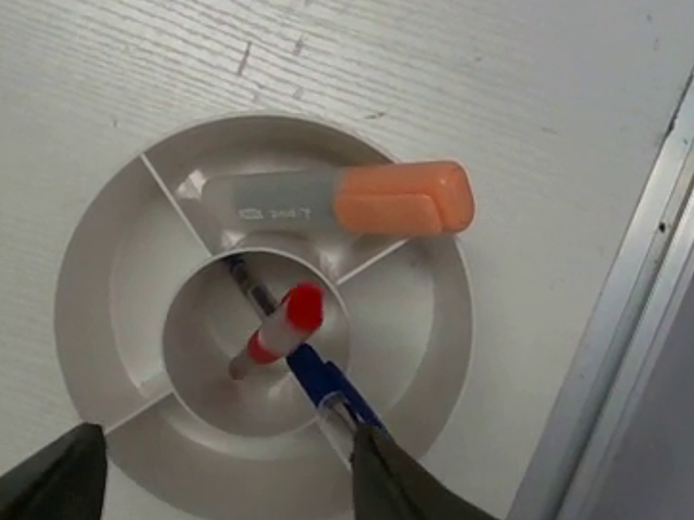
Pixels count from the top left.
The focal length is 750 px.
In which direction and by how much should the end effector translate sideways to align with the white divided bowl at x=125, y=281?
left: 5.5 cm
How far ahead along the tool axis is the white divided bowl from the TCP?
approx. 15.8 cm
